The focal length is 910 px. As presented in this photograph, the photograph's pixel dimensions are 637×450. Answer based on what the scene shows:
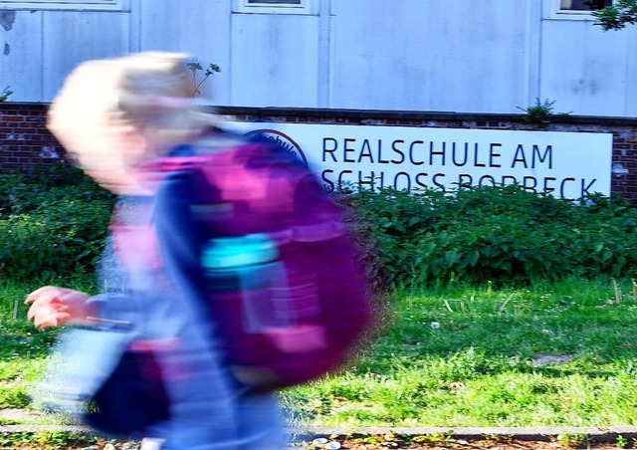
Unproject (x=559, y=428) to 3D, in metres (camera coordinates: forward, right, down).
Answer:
(5.02, 1.33, 1.13)

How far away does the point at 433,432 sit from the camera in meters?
4.99

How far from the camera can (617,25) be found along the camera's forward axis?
958cm

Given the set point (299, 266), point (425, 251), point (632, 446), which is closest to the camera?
point (299, 266)

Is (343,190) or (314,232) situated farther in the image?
(343,190)

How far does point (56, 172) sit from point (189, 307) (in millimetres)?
9019

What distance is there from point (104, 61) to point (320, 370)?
3.23 ft

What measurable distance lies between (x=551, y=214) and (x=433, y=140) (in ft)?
5.59

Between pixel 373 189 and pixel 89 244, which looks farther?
pixel 373 189

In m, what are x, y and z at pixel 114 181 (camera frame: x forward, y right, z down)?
(2.28, -0.51, -0.11)

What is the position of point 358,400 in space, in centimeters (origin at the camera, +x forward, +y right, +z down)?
(546, 24, 106)

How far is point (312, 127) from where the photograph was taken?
34.2ft

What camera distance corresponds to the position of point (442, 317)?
23.1 feet

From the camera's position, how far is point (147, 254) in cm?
214

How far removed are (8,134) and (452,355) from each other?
7.14 m

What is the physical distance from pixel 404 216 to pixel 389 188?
0.87 meters

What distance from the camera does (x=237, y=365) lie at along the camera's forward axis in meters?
2.09

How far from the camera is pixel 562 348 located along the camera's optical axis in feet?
20.6

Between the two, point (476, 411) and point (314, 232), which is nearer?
point (314, 232)

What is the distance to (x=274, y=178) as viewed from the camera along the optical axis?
205 cm

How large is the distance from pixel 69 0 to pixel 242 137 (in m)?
10.5

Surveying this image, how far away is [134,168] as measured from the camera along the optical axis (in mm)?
2223

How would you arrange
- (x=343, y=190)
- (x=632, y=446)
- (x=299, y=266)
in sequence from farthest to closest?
1. (x=343, y=190)
2. (x=632, y=446)
3. (x=299, y=266)
